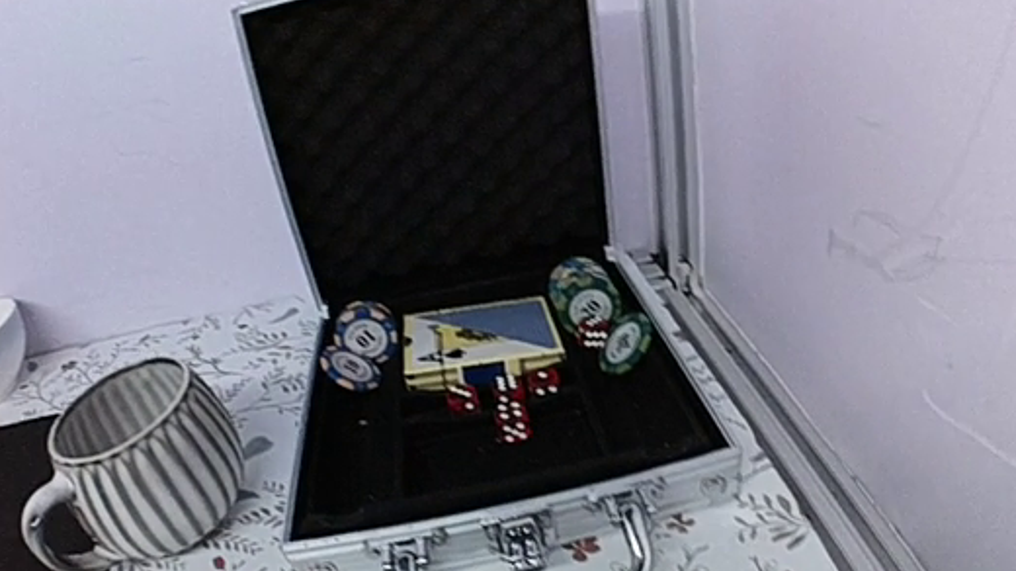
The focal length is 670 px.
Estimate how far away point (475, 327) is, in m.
0.394
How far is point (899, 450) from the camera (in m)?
0.304
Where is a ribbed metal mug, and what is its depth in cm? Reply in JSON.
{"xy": [145, 454], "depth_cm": 25.1}
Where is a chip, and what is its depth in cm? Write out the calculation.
Position in the image: (628, 345)
Opposite edges: (612, 373), (642, 313)
Size in pixels = sqrt((642 - 612)^2 + (373 - 313)^2) = 67 px
Actual size: about 3.8 cm
Distance from the camera = focal length * actual size / size in pixels = 670 * 3.8 / 67 = 38.0 cm
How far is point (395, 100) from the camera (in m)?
0.366
